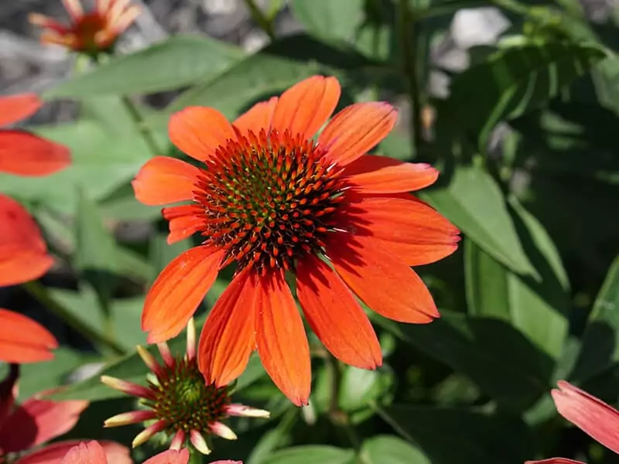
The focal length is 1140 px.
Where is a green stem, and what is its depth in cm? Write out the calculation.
Pixel: (70, 316)
Endpoints: (25, 283), (124, 353)
Size in the image = sqrt((124 - 25)**2 + (353 - 283)**2) = 121 px
True size ~ 3.8 cm
Distance = focal length * true size / size in the image = 1140 * 3.8 / 121 = 35.8 cm
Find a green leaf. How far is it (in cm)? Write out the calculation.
Pixel: (152, 68)
Endpoints: (44, 94), (241, 51)
Size in the image = sqrt((241 - 44)**2 + (94 - 51)**2) = 202 px
True size ~ 6.3 cm
Distance = focal length * true size / size in the image = 1140 * 6.3 / 202 = 35.6 cm
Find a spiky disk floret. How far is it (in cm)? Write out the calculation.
Pixel: (269, 199)
Endpoints: (204, 223), (340, 172)
Size in the image = sqrt((340 - 204)**2 + (223 - 172)**2) = 145 px
True size ~ 3.4 cm
Distance = focal length * true size / size in the image = 1140 * 3.4 / 145 = 26.7 cm
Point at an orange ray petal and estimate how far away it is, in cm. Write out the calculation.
Pixel: (282, 339)
Endpoints: (267, 274), (298, 405)
Size in the image = sqrt((298 - 267)**2 + (405 - 274)**2) = 135 px
True size ~ 3.0 cm
Distance = focal length * true size / size in the image = 1140 * 3.0 / 135 = 25.3 cm
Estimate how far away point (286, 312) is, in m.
0.257
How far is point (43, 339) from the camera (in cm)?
29.9
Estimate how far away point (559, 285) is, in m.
0.329
